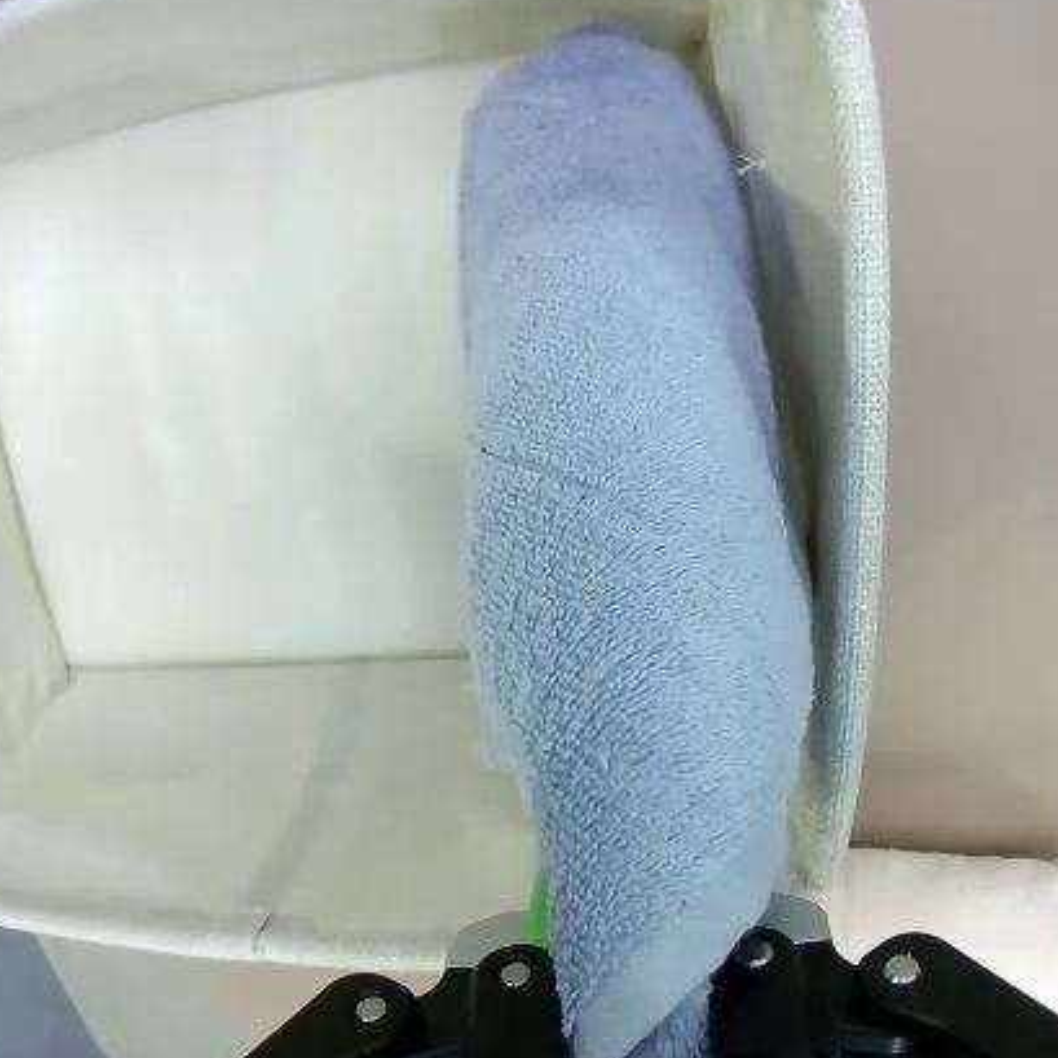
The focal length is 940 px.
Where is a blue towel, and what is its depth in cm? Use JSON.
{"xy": [640, 596], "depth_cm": 11.5}
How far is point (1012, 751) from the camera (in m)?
0.341
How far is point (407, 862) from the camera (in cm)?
23.8
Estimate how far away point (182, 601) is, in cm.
33.3
